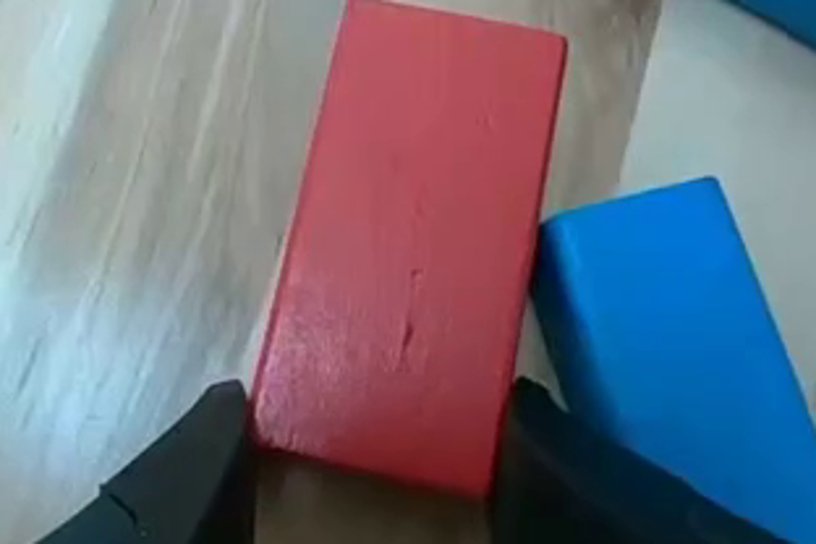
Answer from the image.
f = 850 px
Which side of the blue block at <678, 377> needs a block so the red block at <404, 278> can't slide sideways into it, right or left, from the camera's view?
left

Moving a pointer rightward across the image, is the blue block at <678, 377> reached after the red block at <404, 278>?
yes

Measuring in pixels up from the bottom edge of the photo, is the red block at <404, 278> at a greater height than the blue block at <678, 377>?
yes

